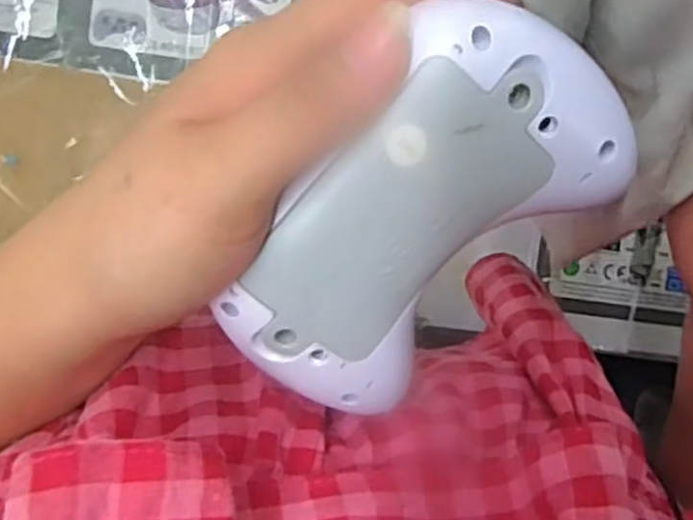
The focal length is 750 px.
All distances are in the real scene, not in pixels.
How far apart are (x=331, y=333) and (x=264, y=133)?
57 millimetres

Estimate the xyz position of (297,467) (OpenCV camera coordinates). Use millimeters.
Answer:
(-14, 57, 210)

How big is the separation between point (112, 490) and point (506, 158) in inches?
4.29

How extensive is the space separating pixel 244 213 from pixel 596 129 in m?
0.08

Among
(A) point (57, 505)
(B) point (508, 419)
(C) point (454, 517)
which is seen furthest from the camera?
(B) point (508, 419)

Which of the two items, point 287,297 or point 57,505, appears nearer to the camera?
point 57,505

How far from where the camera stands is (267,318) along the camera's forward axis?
0.603 ft

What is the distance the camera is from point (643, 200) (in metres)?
0.21

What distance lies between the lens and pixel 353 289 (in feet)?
0.60

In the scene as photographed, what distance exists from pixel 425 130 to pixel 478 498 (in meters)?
0.11

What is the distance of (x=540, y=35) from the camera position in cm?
16.7

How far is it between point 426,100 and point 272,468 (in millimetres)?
108

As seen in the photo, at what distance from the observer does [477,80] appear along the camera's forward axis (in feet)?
0.53

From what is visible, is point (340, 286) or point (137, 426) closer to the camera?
point (340, 286)

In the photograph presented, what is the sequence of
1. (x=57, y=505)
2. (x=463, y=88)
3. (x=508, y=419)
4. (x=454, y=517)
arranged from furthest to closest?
1. (x=508, y=419)
2. (x=454, y=517)
3. (x=463, y=88)
4. (x=57, y=505)

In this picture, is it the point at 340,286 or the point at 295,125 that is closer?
the point at 295,125

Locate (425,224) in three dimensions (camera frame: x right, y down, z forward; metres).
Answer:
(0.019, -0.008, 0.179)

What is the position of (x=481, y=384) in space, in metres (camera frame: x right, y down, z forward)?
(0.045, 0.041, 0.250)

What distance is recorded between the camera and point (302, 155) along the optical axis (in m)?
0.16

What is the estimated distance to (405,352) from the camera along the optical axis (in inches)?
7.90

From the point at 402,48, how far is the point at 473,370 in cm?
13.3

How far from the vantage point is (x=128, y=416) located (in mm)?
208

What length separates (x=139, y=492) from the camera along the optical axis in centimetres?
14.6
